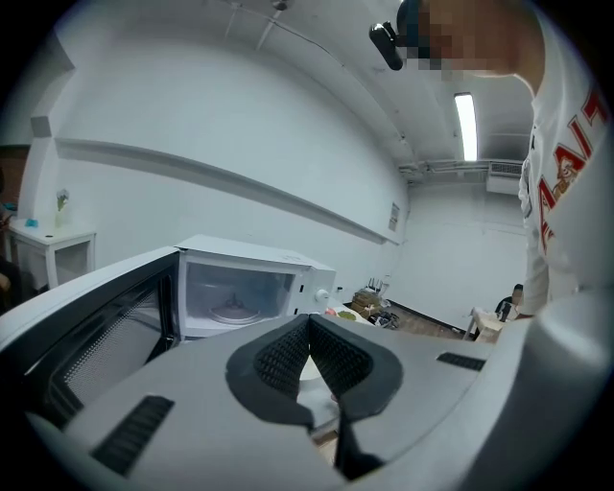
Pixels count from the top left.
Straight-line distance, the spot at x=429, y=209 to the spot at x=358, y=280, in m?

Looks like 2.400 m.

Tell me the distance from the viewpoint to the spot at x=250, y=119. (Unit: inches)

Roughly 40.3 in from the viewpoint.

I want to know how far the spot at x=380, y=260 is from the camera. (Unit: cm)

Close to 295.0 cm.

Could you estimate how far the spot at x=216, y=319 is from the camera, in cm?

Its depth is about 33.8 cm.

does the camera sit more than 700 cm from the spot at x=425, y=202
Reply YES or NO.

NO

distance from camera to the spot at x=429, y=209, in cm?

Its depth is about 272.4 cm.

